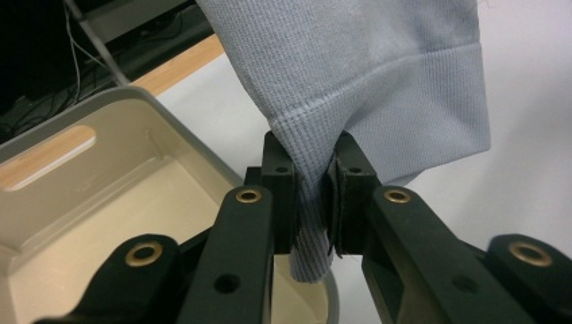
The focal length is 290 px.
Please tell me the depth of pixel (105, 46) as seen from the camera. A rough figure will do.

145 centimeters

How far is pixel (177, 91) to pixel (105, 46)? A rough figure will do.

138 centimeters

Can you tell how far pixel (412, 50) is from the camera? A rough figure will do.

13 centimeters

Can you tell me which is farther away, pixel (557, 30) or pixel (352, 174)?

Pixel (557, 30)

Is pixel (30, 93) or is pixel (177, 91) the farther one from the camera?

Pixel (30, 93)

Judging from the image, how far is pixel (50, 22) from pixel (352, 174)? A rough figure will do.

185 centimeters

Camera-to-pixel (50, 22) range? A rough figure will do.

138 centimeters

I need the actual distance from pixel (557, 30) to pixel (30, 93), not the on-screen one. A rough figure will do.

218 centimeters

